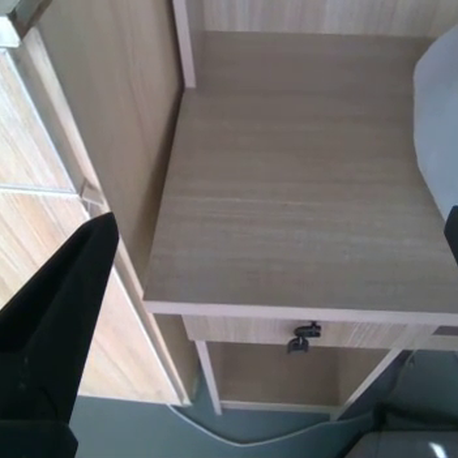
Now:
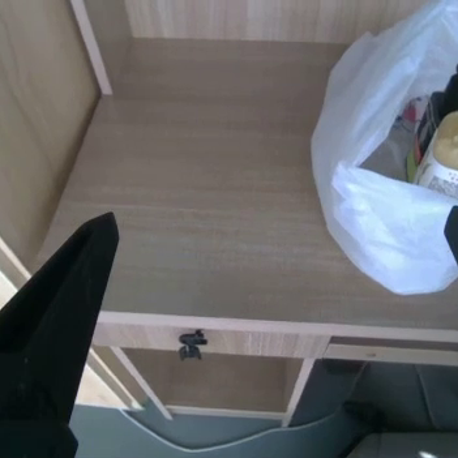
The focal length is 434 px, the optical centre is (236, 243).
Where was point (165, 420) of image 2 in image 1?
[215, 416]
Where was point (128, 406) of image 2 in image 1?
[180, 402]
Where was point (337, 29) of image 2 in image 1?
[413, 22]
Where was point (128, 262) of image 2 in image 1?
[244, 256]
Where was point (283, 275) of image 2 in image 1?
[401, 267]
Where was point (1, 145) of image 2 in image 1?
[122, 138]
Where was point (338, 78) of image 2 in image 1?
[430, 71]
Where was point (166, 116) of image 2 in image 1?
[254, 110]
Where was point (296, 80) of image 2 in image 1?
[377, 73]
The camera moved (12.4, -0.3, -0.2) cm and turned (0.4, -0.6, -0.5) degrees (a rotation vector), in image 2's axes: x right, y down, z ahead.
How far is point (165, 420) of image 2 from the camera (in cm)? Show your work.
In image 1: (215, 416)
Lens distortion: small
Corrected for the turn = (215, 416) rotated by (-0.4, 0.6, 0.5) degrees = (218, 419)
Shift in x = 218 - 165 = 53 px
Pixels from centre = 218 - 236 = -18 px
Depth = (focal length × move right - pixels from centre × move ahead) / shift = (434 × 12.4 - (-18) × (-0.2)) / 53 = (5381.6 - 3.6) / 53 = 5378 / 53 = 101.5 cm
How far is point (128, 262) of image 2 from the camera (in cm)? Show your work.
In image 1: (244, 256)
Lens distortion: small
Corrected for the turn = (244, 256) rotated by (-0.4, 0.6, 0.5) degrees = (248, 259)
Shift in x = 248 - 128 = 120 px
Pixels from centre = 248 - 236 = 12 px
Depth = (focal length × move right - pixels from centre × move ahead) / shift = (434 × 12.4 - 12 × (-0.2)) / 120 = (5381.6 - (-2.4)) / 120 = 5384 / 120 = 44.9 cm
